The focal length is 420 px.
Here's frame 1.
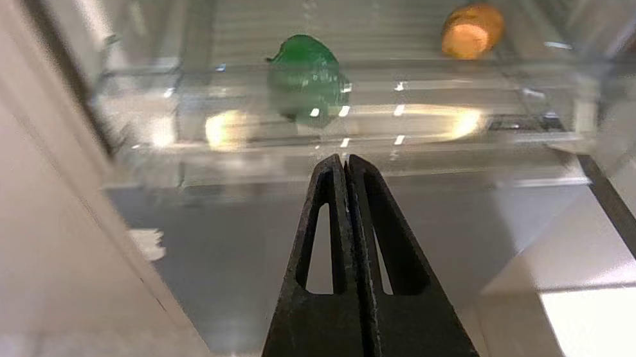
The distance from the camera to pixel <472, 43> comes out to 496 mm.
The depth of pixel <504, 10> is 504 mm.
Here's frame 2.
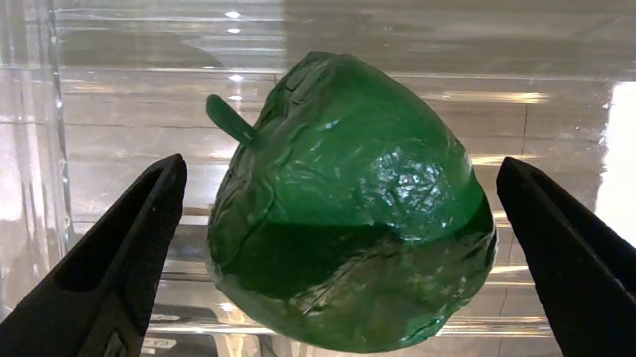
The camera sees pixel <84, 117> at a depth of 230 mm.
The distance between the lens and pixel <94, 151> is 230 mm.
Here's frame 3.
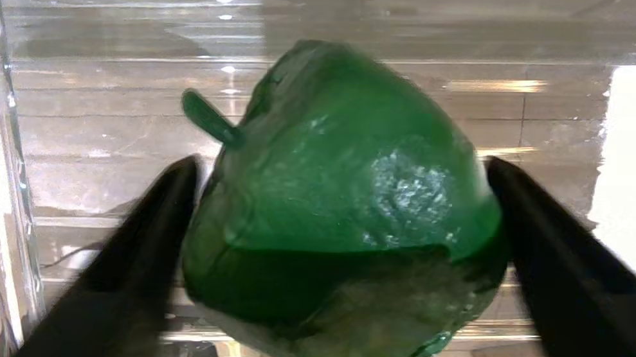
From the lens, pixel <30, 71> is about 213 mm away.
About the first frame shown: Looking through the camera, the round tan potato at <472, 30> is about 489 mm away.
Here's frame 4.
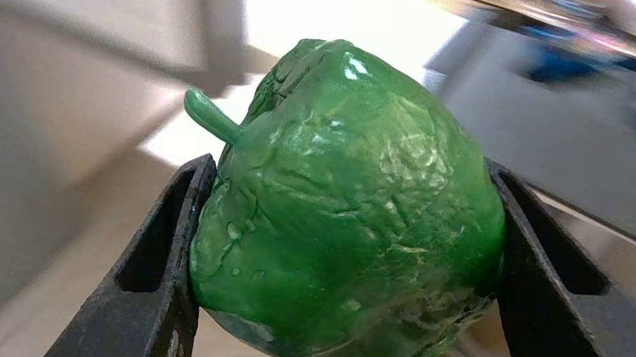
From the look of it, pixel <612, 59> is 530 mm from the camera.
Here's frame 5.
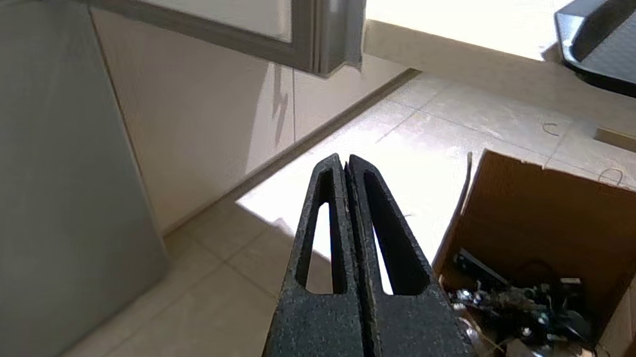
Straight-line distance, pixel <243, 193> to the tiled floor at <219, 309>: 446 mm.
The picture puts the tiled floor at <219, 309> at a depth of 1118 mm.
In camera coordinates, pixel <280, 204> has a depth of 1413 mm.
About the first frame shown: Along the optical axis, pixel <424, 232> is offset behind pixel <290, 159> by 126 mm.
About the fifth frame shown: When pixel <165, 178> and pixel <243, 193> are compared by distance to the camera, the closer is pixel <165, 178>.
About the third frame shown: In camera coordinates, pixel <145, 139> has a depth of 219 mm.
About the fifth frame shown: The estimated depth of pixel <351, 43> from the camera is 452 mm.
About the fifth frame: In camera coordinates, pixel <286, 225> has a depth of 1344 mm.
